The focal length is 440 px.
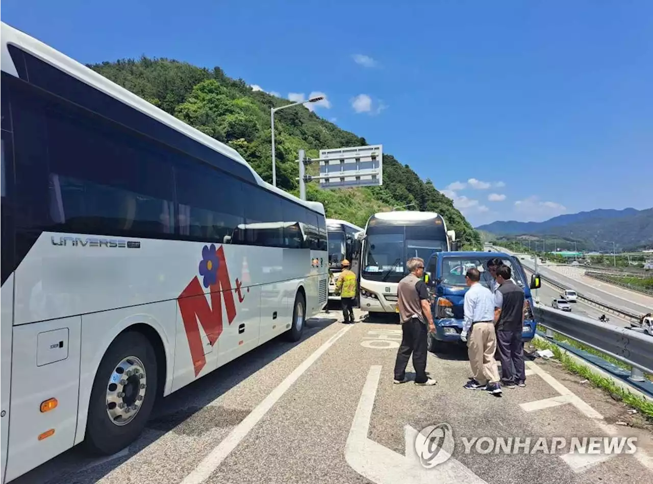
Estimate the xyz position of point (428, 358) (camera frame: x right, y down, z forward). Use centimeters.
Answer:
(197, 225, 859)

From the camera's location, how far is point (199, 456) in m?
4.14

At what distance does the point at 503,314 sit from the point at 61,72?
6171 mm

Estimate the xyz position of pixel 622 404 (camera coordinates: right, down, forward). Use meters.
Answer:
(3.82, 2.10, 5.74)

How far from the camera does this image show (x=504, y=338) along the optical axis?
656 cm

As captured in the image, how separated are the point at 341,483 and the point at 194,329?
2701mm

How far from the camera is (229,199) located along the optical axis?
21.9 ft

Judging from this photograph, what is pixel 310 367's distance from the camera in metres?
7.73

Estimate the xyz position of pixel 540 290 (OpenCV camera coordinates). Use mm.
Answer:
(36209, 8243, 75250)

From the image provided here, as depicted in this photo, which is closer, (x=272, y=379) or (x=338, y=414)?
(x=338, y=414)

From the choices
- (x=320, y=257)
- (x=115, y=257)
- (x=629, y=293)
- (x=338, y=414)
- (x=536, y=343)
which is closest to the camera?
(x=115, y=257)

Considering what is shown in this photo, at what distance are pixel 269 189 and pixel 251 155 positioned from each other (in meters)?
45.8

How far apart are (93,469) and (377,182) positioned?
81.2 ft

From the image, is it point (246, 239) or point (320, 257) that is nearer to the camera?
point (246, 239)

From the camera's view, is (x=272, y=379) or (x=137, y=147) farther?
(x=272, y=379)

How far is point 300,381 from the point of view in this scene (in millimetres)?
6781

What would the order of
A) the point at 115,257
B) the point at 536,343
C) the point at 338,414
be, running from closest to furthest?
the point at 115,257, the point at 338,414, the point at 536,343

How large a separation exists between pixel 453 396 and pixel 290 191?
154ft

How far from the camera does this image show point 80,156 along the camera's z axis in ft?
12.4

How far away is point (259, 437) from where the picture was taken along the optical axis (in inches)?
181

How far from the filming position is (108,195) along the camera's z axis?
409cm

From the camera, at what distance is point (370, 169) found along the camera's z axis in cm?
2719

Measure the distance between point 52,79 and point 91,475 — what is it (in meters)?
3.33
